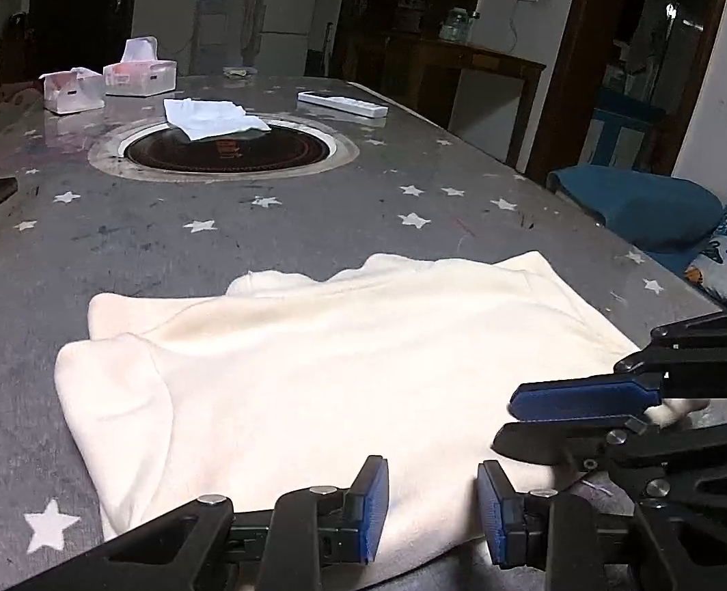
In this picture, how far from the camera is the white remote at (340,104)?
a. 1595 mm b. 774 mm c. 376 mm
b.
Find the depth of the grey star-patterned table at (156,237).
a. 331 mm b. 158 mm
a.
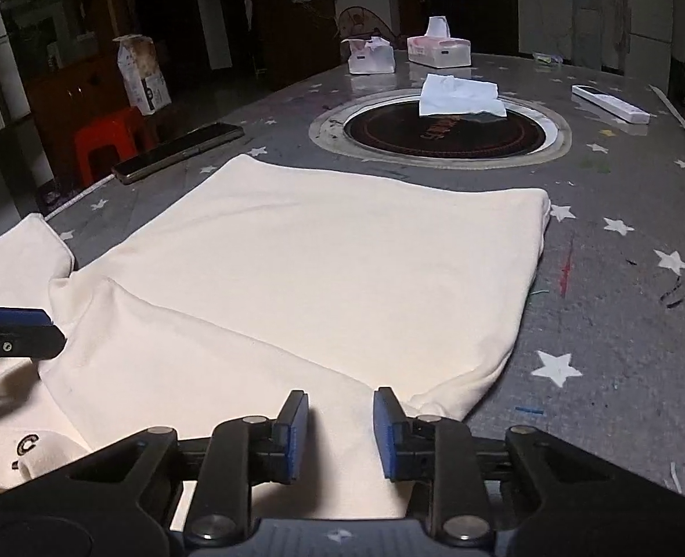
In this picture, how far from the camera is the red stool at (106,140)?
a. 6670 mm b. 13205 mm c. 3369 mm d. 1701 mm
d.
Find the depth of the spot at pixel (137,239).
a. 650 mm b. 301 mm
b.
